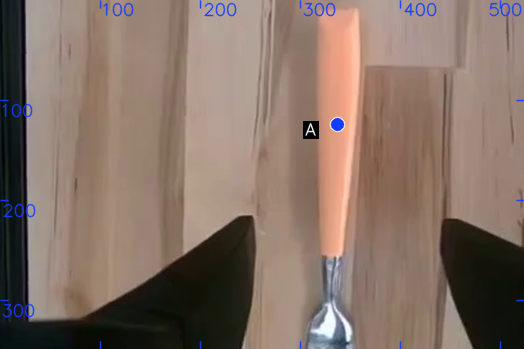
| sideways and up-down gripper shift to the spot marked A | left by 0.1 inches and up by 0.2 inches |
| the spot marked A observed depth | 7.4 inches |
